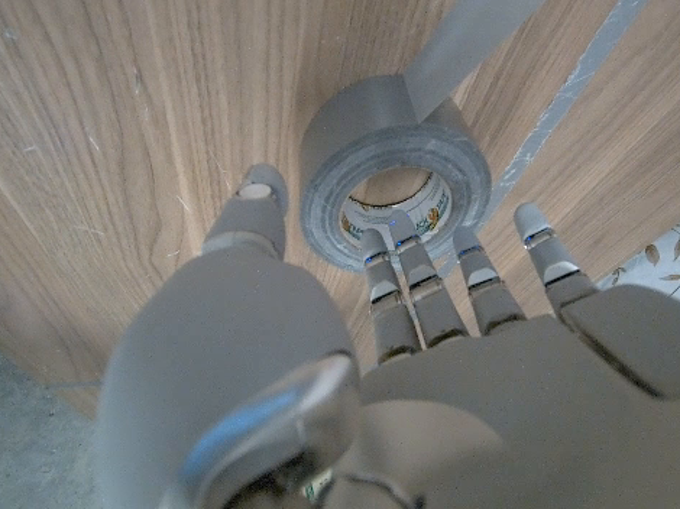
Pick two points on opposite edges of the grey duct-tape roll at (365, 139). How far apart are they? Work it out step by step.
Real span ≈ 10.6 cm
Edges: (303, 184), (481, 154)
Span in pixels = √((481 − 303)² + (184 − 154)²) = 181 px
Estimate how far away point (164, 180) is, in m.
0.226
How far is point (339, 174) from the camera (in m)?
0.182
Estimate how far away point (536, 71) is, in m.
0.209
